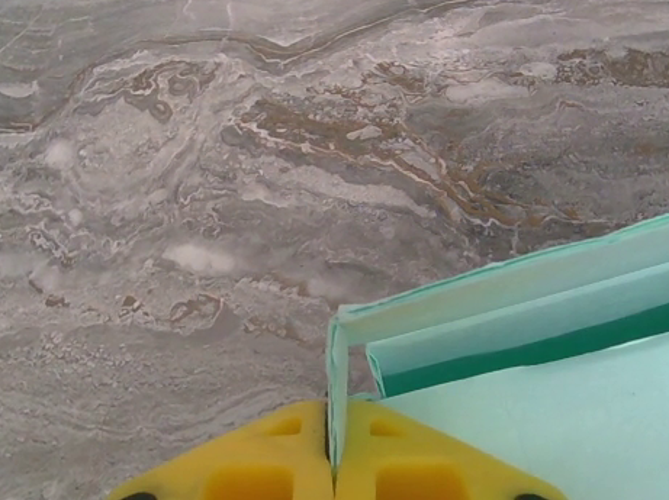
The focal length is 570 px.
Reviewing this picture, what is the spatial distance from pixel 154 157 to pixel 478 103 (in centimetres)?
16.1

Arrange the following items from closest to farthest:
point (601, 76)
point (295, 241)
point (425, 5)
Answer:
point (295, 241), point (601, 76), point (425, 5)

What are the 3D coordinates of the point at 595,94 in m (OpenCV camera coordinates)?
(0.123, -0.073, 0.266)

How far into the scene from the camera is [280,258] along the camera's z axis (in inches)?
9.44

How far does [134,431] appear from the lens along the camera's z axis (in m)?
0.208

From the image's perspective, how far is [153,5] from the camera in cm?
35.5

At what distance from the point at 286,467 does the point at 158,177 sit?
0.739ft

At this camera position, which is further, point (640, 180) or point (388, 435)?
point (640, 180)

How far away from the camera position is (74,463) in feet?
0.672

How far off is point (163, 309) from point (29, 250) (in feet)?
0.258

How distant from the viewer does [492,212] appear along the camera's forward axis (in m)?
0.239

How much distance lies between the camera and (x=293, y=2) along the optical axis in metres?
0.337

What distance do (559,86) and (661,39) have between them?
6.1cm

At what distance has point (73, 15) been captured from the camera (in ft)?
1.180

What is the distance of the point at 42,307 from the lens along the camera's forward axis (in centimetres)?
24.2

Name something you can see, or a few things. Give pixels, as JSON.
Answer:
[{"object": "paper box", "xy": [610, 381]}]

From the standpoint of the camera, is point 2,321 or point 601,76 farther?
point 601,76

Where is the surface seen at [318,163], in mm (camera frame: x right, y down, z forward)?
(-8, -41, 265)
